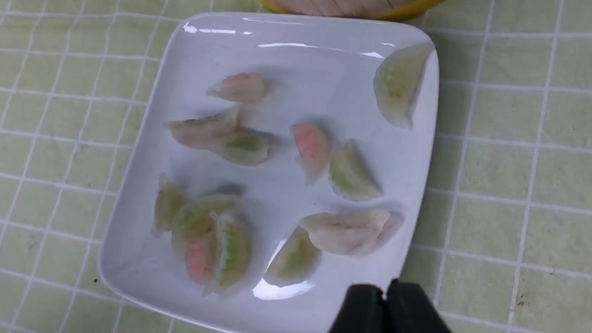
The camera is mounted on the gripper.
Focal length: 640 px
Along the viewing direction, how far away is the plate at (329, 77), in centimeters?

Its depth is about 47.5 cm.

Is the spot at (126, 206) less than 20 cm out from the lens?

no

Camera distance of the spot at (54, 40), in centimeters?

Close to 62.4 cm.

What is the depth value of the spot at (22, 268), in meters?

I'd say 0.556 m.

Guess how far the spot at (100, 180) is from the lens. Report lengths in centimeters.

54.9 cm from the camera.

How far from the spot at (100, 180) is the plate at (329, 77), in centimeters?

Approximately 21.4 cm.

